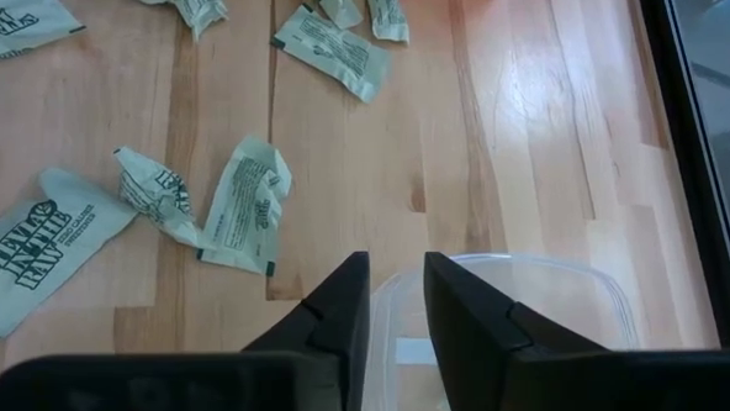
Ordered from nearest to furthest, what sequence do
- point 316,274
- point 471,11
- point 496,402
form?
point 496,402, point 316,274, point 471,11

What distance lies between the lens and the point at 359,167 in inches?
8.28

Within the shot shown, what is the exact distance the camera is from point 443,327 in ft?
0.29

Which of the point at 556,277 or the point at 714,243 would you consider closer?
the point at 556,277

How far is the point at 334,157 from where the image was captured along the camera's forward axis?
0.21 metres

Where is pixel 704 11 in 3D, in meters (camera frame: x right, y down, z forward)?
(2.079, -1.183, 2.420)

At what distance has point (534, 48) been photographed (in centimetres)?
29.8

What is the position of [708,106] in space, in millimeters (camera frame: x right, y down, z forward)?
(1871, -537, 2152)

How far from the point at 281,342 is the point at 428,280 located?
47 mm

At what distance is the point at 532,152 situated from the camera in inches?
10.64

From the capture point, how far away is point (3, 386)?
0.117 ft

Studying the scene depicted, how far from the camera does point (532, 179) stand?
0.26 meters

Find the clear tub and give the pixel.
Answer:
[567,301]

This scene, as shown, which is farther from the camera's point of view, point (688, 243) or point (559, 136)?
point (688, 243)

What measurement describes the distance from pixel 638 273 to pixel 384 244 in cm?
20.9

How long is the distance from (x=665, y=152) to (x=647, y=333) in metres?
0.16

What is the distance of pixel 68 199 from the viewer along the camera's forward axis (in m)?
0.15

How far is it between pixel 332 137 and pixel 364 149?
0.02 m
